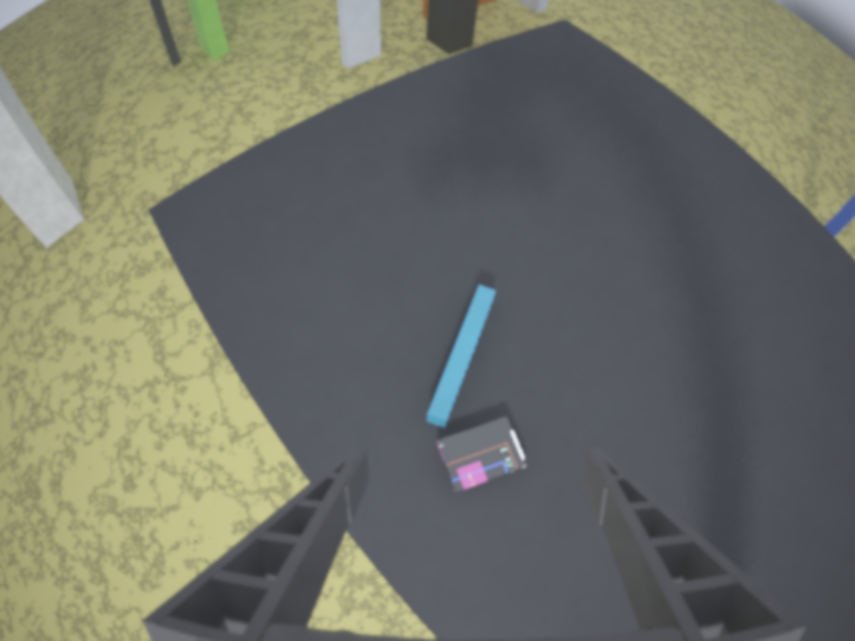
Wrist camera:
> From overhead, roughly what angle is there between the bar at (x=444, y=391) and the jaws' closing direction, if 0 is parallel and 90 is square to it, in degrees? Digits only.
71
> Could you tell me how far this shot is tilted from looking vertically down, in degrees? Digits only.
26
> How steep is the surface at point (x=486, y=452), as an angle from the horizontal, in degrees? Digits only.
0
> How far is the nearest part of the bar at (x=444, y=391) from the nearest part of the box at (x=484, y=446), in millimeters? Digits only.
9
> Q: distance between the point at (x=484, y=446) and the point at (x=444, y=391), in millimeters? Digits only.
51
